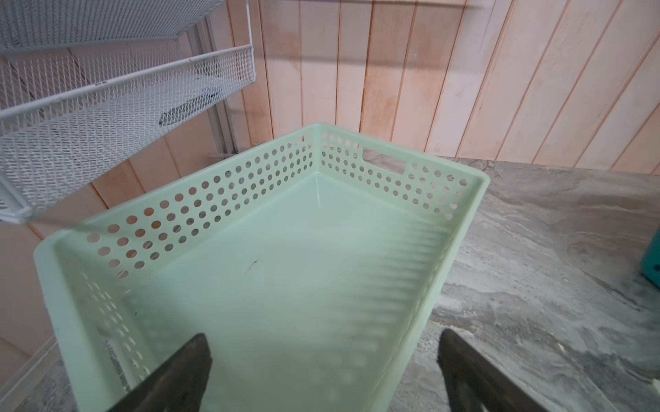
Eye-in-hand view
1. Is the target, the mint-green basket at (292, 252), left or right of where the fingers are?
left
2. How much approach distance remains between the fingertips and the mint-green basket?
about 0.164 meters
